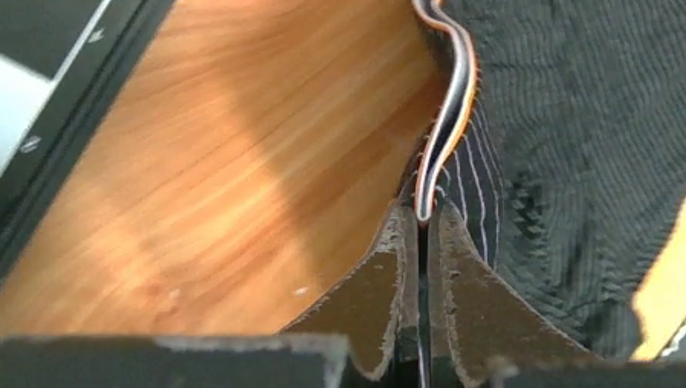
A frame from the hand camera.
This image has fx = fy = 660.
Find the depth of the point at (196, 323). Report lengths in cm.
25.9 centimeters

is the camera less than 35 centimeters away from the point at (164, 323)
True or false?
true

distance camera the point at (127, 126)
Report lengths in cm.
22.7 centimeters

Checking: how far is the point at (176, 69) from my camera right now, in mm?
230 millimeters

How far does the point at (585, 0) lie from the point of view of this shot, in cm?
31.0 centimeters

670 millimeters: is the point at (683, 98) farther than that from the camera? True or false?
false

